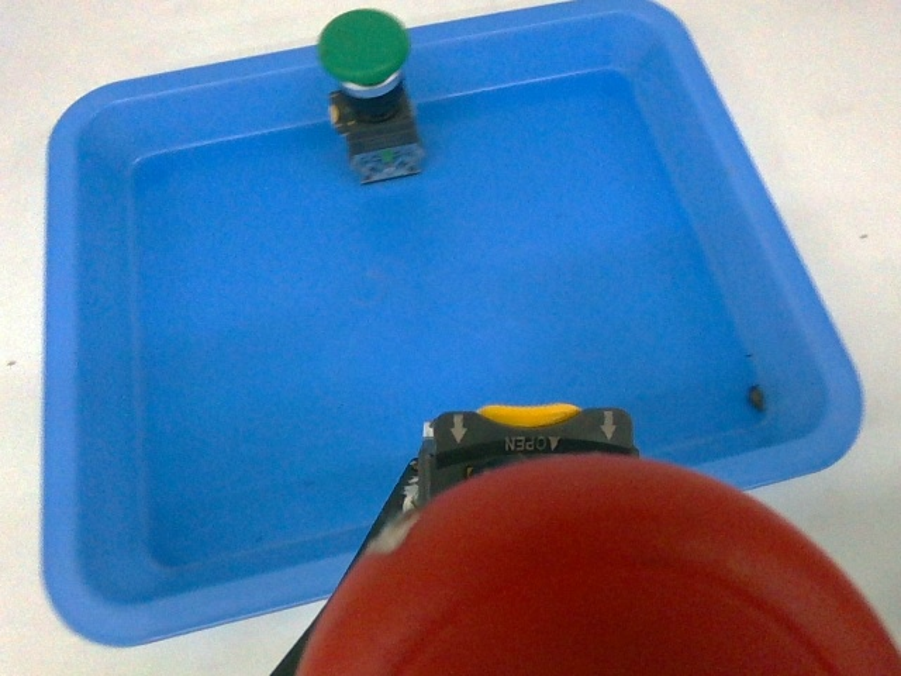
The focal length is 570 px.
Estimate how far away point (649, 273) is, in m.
0.279
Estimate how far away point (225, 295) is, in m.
0.272
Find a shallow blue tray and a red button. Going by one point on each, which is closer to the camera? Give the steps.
Shallow blue tray: pixel (99, 424), depth ≈ 23.5 cm
Red button: pixel (606, 579), depth ≈ 6.1 cm
Comparison: 6.1 < 23.5
Closer: red button
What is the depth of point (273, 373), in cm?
25.8
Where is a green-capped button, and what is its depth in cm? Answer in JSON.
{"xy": [366, 78], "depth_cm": 22.6}
